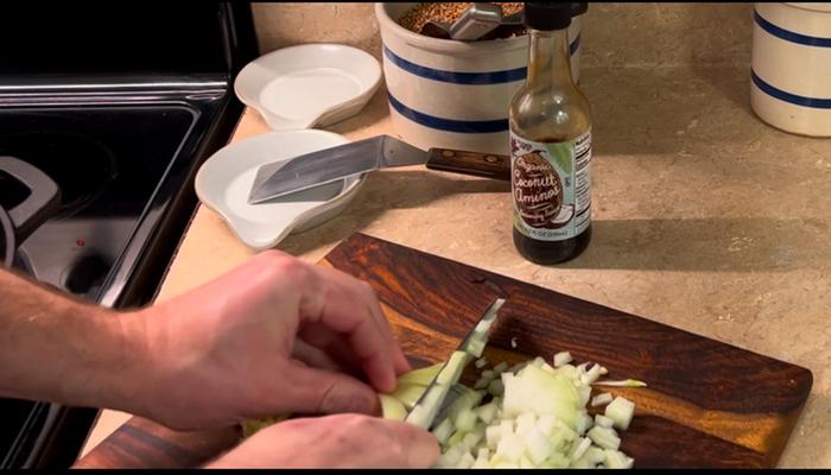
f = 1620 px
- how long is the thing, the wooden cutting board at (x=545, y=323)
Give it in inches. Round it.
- ~18 inches.
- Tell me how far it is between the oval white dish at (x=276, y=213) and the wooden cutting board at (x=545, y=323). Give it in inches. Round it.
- ~10 inches.
